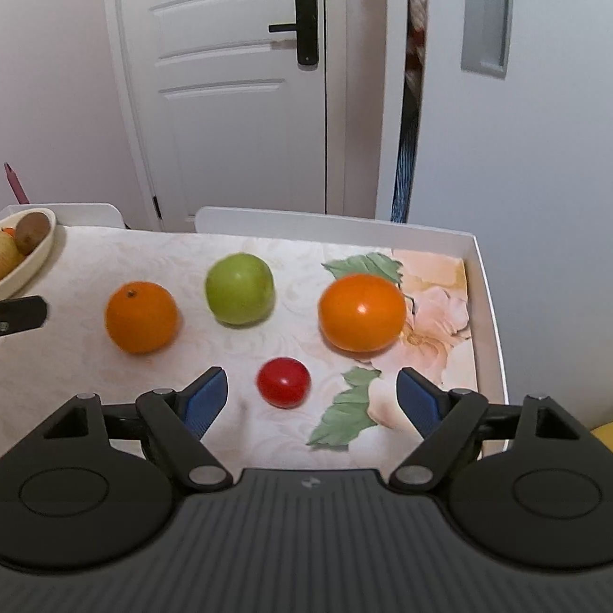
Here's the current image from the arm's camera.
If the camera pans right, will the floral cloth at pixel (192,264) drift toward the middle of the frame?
no

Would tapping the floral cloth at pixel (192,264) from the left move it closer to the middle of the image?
yes

